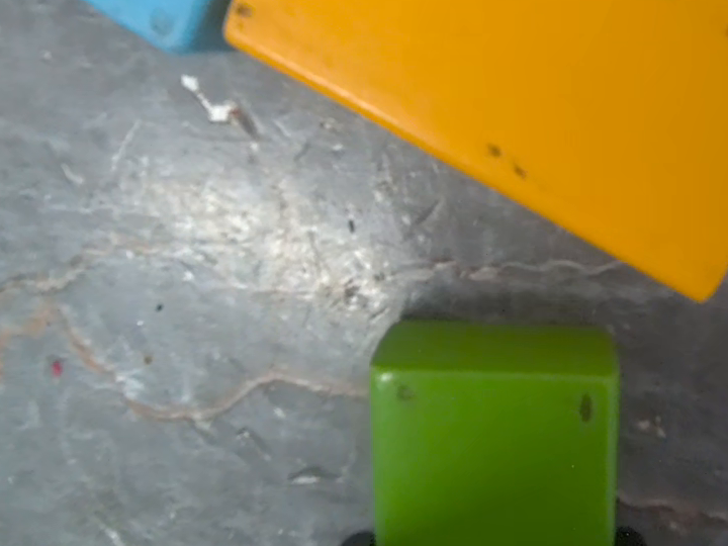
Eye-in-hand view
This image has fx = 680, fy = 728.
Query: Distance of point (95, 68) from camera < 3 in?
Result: no
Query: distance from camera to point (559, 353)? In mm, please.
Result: about 83 mm
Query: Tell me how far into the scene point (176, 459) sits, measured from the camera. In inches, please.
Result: about 4.5 in
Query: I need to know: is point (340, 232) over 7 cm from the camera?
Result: yes
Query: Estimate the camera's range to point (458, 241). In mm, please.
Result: about 92 mm
